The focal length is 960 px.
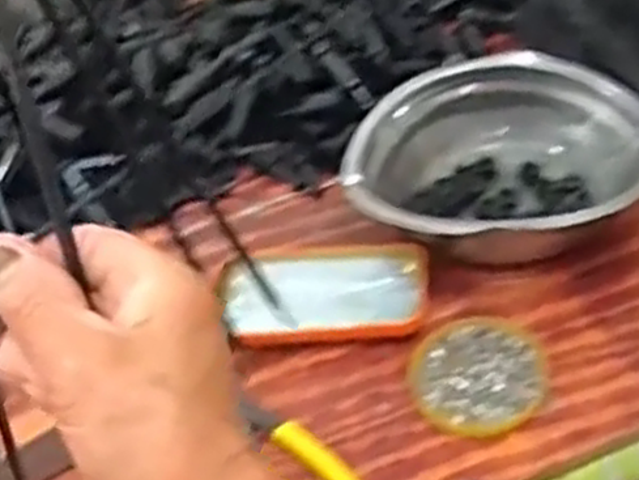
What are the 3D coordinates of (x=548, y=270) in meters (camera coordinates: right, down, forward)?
(0.160, 0.021, 0.659)

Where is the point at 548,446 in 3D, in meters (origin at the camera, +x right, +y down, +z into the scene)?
(0.136, 0.123, 0.553)

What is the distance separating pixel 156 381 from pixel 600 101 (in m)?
0.486

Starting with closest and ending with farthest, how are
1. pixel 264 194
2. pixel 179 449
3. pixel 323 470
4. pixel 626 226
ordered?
pixel 179 449
pixel 323 470
pixel 626 226
pixel 264 194

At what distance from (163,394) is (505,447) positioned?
12.25 inches

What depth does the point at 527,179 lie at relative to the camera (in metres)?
0.724

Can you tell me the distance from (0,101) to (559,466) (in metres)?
0.518

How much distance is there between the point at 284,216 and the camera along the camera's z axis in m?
0.742

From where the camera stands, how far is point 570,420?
22.21 inches

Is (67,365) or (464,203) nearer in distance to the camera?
(67,365)

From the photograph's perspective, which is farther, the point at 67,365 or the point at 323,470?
the point at 323,470

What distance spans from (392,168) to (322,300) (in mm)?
121

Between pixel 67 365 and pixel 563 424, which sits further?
pixel 563 424

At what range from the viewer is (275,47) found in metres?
0.830

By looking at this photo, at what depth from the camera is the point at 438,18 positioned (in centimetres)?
89.5

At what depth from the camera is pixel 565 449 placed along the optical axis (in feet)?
1.811

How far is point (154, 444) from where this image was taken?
0.293 metres

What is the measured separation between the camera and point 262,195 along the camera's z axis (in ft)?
2.516

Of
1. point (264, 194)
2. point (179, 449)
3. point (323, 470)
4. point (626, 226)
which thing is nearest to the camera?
point (179, 449)

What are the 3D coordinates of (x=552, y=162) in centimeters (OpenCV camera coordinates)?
(17.8, -5.9, 72.4)

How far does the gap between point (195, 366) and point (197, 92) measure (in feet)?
1.684

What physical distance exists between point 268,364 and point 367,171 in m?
0.168

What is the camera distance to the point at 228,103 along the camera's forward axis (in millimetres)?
790
